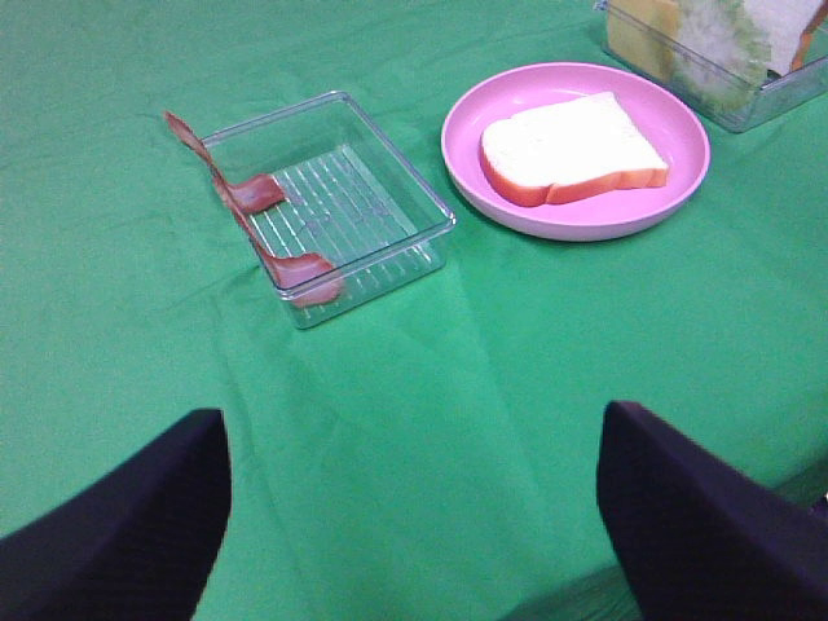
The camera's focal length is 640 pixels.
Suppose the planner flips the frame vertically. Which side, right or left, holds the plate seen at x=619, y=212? right
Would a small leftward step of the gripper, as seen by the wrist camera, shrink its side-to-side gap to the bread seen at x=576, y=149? no
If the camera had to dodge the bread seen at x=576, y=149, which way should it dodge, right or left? left
